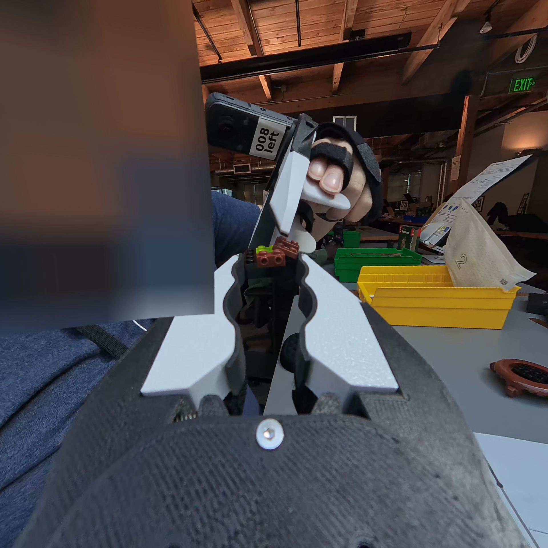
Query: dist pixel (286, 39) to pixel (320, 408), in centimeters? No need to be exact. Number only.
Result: 481
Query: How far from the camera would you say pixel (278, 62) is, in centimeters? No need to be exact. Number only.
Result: 322
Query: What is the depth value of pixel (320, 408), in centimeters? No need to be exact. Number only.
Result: 6
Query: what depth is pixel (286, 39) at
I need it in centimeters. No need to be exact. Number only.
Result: 338
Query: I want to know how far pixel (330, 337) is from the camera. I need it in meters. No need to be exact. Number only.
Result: 0.08
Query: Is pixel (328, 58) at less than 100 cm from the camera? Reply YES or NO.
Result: NO
